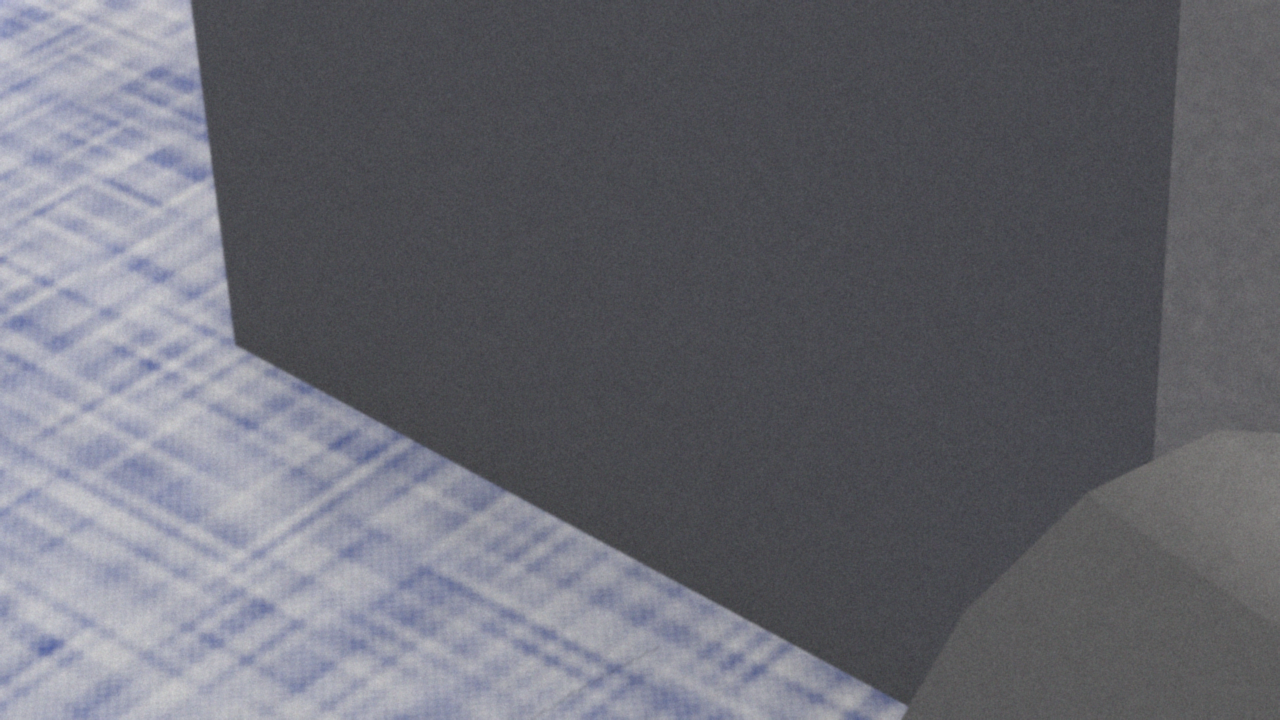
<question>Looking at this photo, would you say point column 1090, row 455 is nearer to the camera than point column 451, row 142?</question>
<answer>Yes.</answer>
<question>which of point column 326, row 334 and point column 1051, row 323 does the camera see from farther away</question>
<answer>Point column 326, row 334 is deeper.</answer>
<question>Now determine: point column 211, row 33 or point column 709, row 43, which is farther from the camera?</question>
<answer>Point column 211, row 33 is further.</answer>
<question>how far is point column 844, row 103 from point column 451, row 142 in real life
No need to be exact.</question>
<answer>Around 117 mm, point to point.</answer>
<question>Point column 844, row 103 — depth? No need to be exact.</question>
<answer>Point column 844, row 103 sits about 609 mm away.</answer>
